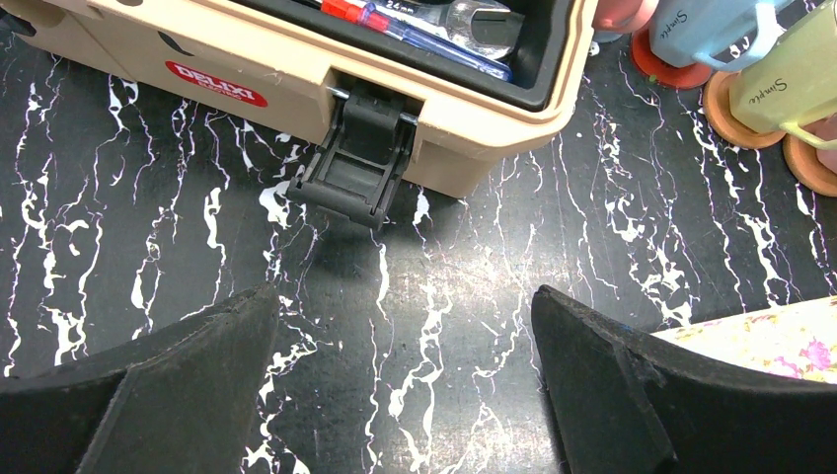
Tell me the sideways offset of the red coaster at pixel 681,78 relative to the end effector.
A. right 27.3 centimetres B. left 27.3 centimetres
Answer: A. right 27.3 centimetres
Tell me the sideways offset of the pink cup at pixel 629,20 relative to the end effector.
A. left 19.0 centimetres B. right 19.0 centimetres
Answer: B. right 19.0 centimetres
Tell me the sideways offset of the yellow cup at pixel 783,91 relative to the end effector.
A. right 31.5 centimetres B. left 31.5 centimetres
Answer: A. right 31.5 centimetres
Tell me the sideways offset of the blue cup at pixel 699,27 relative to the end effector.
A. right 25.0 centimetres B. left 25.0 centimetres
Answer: A. right 25.0 centimetres
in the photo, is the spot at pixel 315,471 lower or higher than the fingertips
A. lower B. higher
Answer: A. lower
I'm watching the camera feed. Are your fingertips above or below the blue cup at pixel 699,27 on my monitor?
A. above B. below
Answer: B. below
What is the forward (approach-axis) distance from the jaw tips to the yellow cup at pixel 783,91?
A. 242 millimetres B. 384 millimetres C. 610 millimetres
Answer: A. 242 millimetres
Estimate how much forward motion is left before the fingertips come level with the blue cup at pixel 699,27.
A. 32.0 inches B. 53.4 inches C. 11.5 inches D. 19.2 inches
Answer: C. 11.5 inches
